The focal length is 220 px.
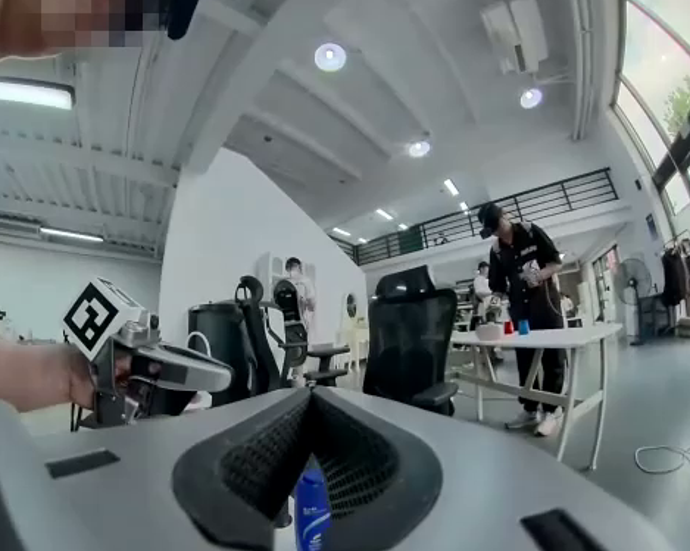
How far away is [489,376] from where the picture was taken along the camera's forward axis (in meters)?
1.279

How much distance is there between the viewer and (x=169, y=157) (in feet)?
5.847

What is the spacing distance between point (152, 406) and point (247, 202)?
3316 mm

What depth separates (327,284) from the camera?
4.108 metres

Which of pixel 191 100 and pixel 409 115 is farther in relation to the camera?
pixel 409 115

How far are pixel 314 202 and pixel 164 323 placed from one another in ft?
23.867

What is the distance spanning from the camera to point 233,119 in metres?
1.338

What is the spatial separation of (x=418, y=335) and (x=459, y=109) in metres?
6.318

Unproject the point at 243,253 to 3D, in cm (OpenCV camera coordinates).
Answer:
(-133.6, -29.8, 272.1)

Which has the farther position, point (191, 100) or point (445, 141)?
point (445, 141)

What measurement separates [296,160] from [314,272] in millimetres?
4320

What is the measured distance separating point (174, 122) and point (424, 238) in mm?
6368

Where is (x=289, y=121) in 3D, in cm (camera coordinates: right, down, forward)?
(-131.9, -396.2, 485.8)

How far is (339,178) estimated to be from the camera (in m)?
7.264

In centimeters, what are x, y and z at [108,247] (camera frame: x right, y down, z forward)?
(-434.6, -55.1, 272.4)

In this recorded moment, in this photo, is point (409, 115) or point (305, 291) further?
point (409, 115)

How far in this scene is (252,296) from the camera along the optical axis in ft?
3.644

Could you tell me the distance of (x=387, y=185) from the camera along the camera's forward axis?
6.667 metres

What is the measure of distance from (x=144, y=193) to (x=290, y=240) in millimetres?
2344

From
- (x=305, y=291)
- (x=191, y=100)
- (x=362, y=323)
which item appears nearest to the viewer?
(x=191, y=100)

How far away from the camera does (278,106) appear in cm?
437.4

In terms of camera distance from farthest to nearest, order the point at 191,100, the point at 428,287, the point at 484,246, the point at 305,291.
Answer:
the point at 484,246 > the point at 305,291 > the point at 191,100 > the point at 428,287

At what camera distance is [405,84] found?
160.40 inches
